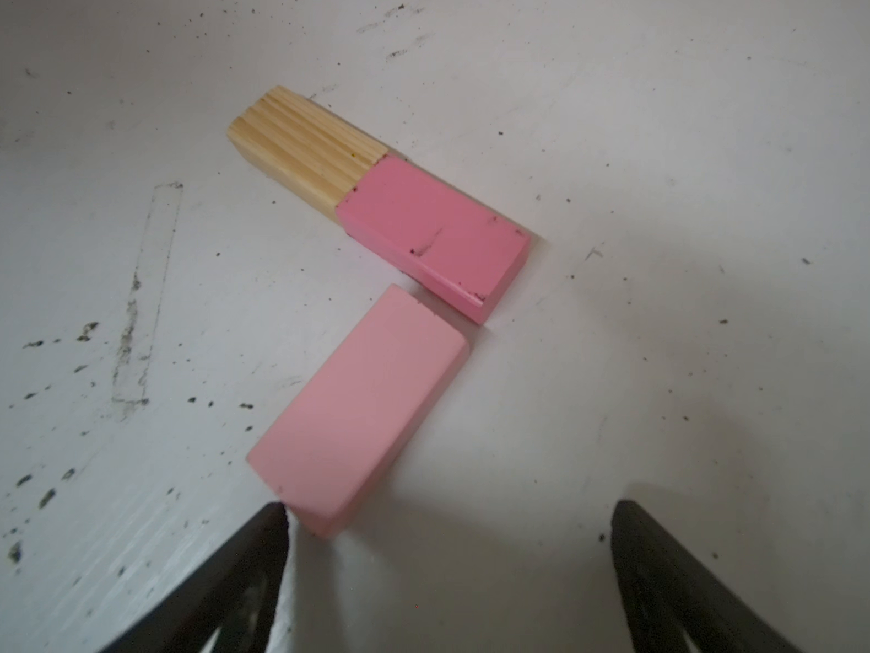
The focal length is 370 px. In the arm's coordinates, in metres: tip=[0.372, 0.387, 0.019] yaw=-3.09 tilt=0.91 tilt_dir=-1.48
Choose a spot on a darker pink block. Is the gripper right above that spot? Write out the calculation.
Darker pink block: pixel (433, 242)
Where the gripper would land: (449, 525)
Gap right in the picture: about -0.005 m
Gap up in the picture: about 0.077 m
Picture right, in the arm's axes = (cos(yaw), sin(yaw)) = (cos(-3.09), sin(-3.09)) = (-0.999, -0.052)
Picture up, in the arm's axes = (-sin(yaw), cos(yaw)) = (0.052, -0.999)
Move = gap right * picture right + gap up * picture up = -0.005 * (-0.999, -0.052) + 0.077 * (0.052, -0.999) = (0.009, -0.077) m
Goal = tip + move = (0.372, 0.387) + (0.009, -0.077) = (0.381, 0.310) m
Length of the move = sqrt(0.009^2 + (-0.077)^2) = 0.078 m
Lined up (within 0.02 m)? 0.078 >= 0.02, so no
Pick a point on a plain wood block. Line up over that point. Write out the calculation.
Plain wood block: pixel (307, 146)
Where the gripper would land: (449, 525)
Gap right in the picture: about -0.053 m
Gap up in the picture: about 0.119 m
Picture right, in the arm's axes = (cos(yaw), sin(yaw)) = (cos(-3.09), sin(-3.09)) = (-0.999, -0.052)
Picture up, in the arm's axes = (-sin(yaw), cos(yaw)) = (0.052, -0.999)
Move = gap right * picture right + gap up * picture up = -0.053 * (-0.999, -0.052) + 0.119 * (0.052, -0.999) = (0.059, -0.116) m
Goal = tip + move = (0.372, 0.387) + (0.059, -0.116) = (0.431, 0.271) m
Length of the move = sqrt(0.059^2 + (-0.116)^2) = 0.130 m
Lined up before the move (within 0.02 m)? 0.130 >= 0.02, so no
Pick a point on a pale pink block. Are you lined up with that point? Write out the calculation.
Pale pink block: pixel (360, 403)
Where the gripper would land: (449, 525)
Gap right in the picture: about -0.025 m
Gap up in the picture: about 0.029 m
Picture right, in the arm's axes = (cos(yaw), sin(yaw)) = (cos(-3.09), sin(-3.09)) = (-0.999, -0.052)
Picture up, in the arm's axes = (-sin(yaw), cos(yaw)) = (0.052, -0.999)
Move = gap right * picture right + gap up * picture up = -0.025 * (-0.999, -0.052) + 0.029 * (0.052, -0.999) = (0.026, -0.028) m
Goal = tip + move = (0.372, 0.387) + (0.026, -0.028) = (0.398, 0.359) m
Length of the move = sqrt(0.026^2 + (-0.028)^2) = 0.038 m
Lined up (within 0.02 m)? 0.038 >= 0.02, so no
